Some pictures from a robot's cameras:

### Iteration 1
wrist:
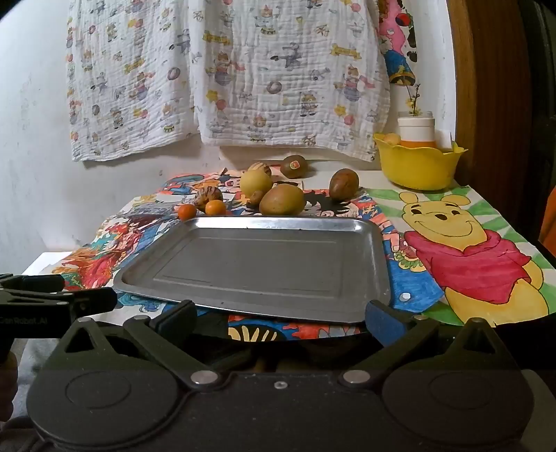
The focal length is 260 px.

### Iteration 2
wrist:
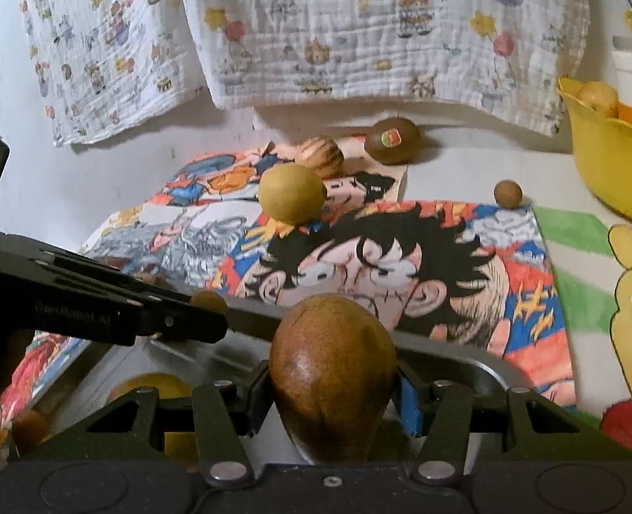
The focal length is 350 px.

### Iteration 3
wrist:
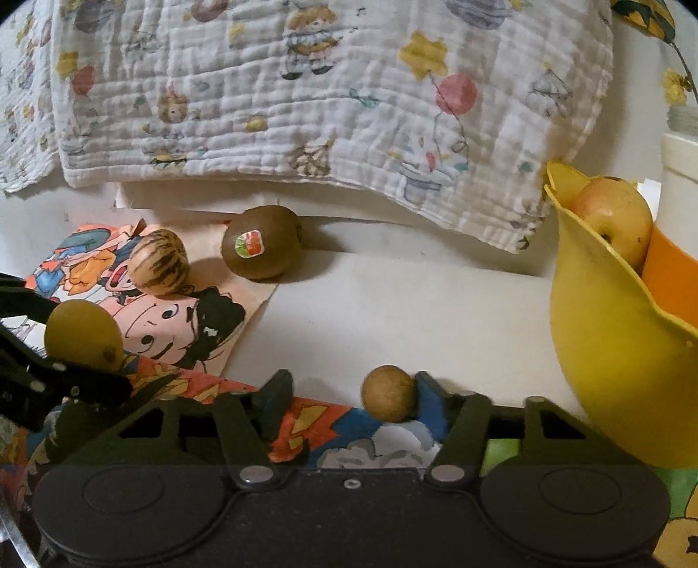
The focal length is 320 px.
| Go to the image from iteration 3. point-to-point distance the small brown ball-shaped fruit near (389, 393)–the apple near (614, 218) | 144mm |

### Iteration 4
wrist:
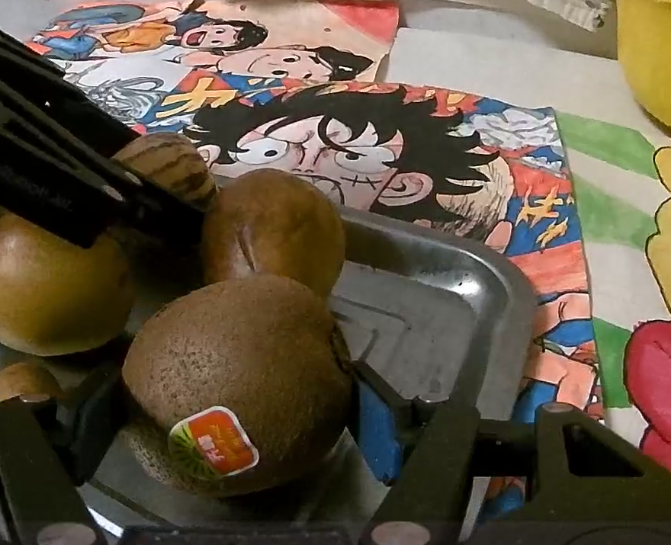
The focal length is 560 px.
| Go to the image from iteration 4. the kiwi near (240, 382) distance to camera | 114mm |
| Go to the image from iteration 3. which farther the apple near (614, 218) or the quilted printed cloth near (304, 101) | the quilted printed cloth |
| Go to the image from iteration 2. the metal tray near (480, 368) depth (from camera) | 150mm |
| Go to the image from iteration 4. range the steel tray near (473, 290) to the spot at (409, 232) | 36mm |
